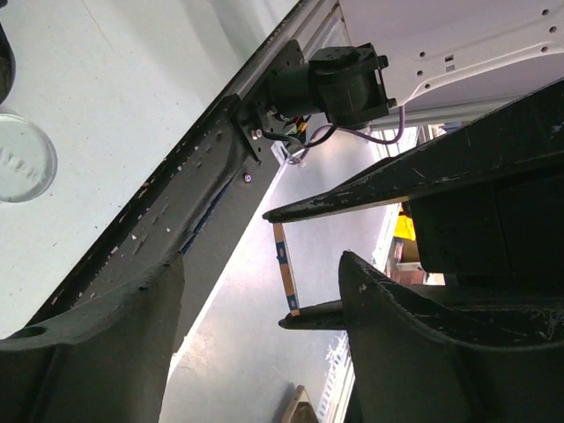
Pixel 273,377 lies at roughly 504 millimeters from the camera.
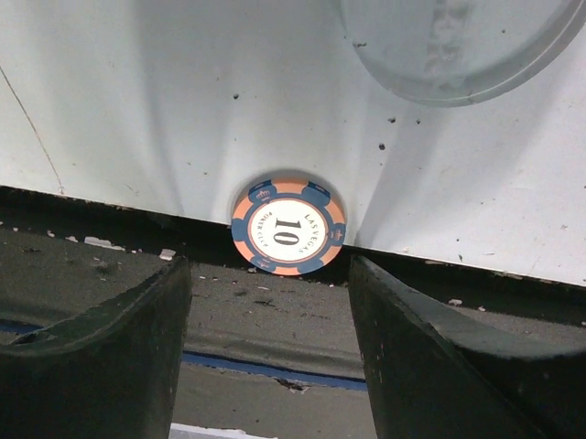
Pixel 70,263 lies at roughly 151 millimeters from the camera.
